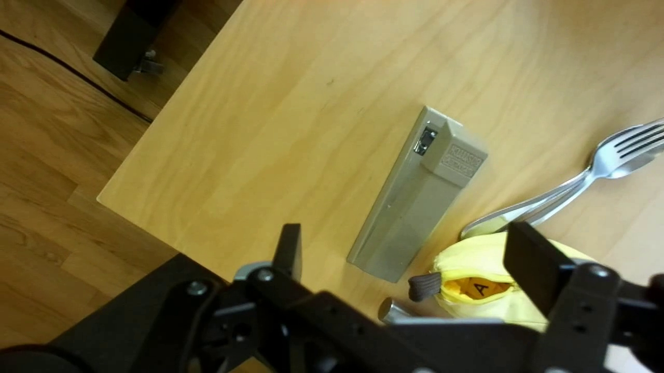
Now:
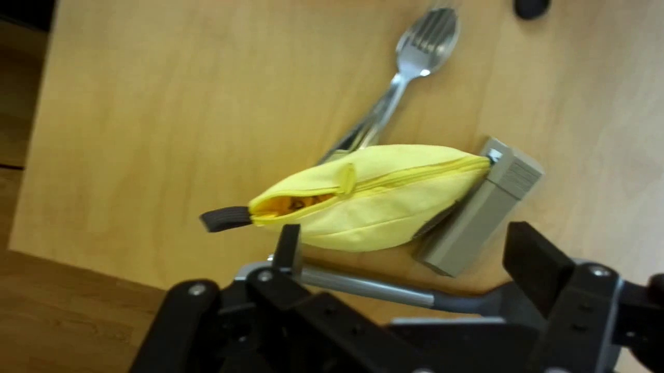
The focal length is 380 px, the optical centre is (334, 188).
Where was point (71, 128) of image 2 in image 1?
[236, 90]
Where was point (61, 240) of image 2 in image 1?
[166, 211]
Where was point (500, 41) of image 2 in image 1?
out of view
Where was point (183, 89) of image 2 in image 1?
[379, 97]
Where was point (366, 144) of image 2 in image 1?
hidden
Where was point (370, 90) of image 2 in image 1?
[552, 171]
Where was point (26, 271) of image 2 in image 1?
out of view
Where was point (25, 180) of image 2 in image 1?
[152, 128]
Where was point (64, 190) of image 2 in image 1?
[195, 156]
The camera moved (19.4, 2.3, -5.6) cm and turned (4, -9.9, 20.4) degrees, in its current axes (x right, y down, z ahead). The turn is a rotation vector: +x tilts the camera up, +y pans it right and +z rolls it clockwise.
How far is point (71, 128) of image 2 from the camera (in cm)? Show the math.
In image 1: (236, 90)
Lens distortion: small
Without the rotation = (236, 90) rotated by (-4, 9.9, -20.4) degrees = (281, 147)
Shift in x = 281 - 71 = 210 px
Pixels from centre = 281 - 334 = -53 px
Depth = (focal length * move right - pixels from centre * move ahead) / shift = (380 * 19.4 - (-53) * (-5.6)) / 210 = (7372 - 296.8) / 210 = 7075.2 / 210 = 33.7 cm
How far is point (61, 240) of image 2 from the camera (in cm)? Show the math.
In image 1: (166, 211)
Lens distortion: small
Without the rotation = (166, 211) rotated by (-4, 9.9, -20.4) degrees = (259, 279)
Shift in x = 259 - 61 = 198 px
Pixels from centre = 259 - 334 = -75 px
Depth = (focal length * move right - pixels from centre * move ahead) / shift = (380 * 19.4 - (-75) * (-5.6)) / 198 = (7372 - 420) / 198 = 6952 / 198 = 35.1 cm
